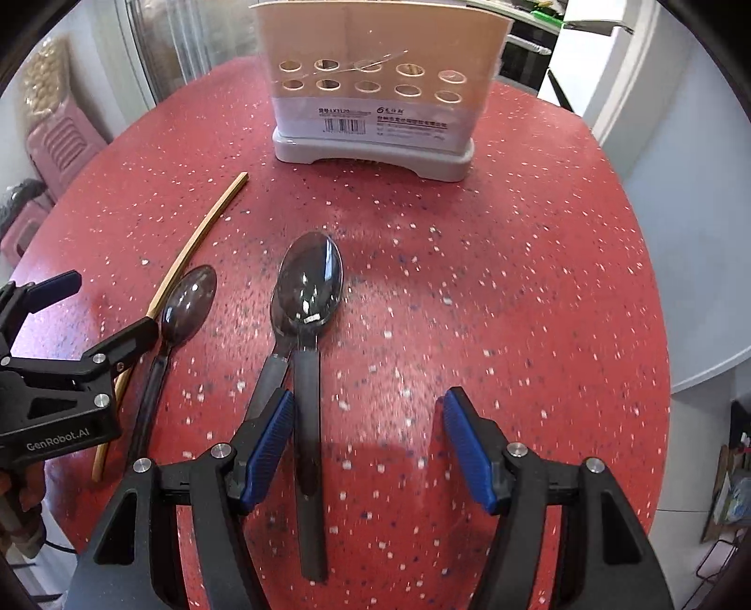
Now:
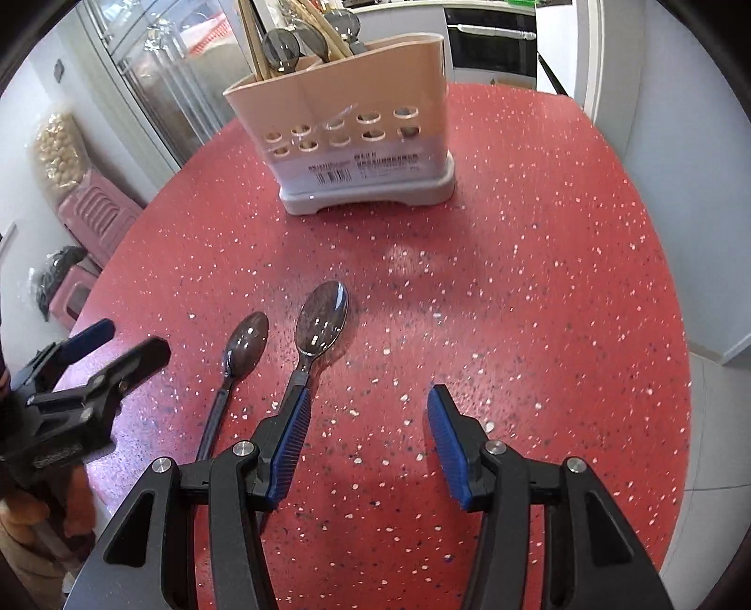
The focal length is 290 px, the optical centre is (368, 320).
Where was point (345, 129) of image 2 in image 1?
[379, 76]
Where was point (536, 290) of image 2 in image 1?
[547, 293]
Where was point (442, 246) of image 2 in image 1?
[454, 227]
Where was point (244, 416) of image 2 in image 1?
[200, 397]
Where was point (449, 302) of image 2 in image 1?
[460, 289]
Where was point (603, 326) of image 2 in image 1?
[603, 342]
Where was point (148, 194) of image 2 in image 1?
[117, 130]
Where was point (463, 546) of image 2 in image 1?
[462, 558]
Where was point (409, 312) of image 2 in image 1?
[415, 293]
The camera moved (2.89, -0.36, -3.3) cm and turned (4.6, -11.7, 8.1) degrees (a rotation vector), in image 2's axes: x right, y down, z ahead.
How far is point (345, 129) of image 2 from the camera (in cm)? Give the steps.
Same point in image 1: (379, 76)
Lens distortion: too large to triangulate
Depth: about 16.7 cm
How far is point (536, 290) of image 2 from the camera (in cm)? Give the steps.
Same point in image 1: (547, 293)
Lens distortion: too large to triangulate
Depth: about 16.4 cm
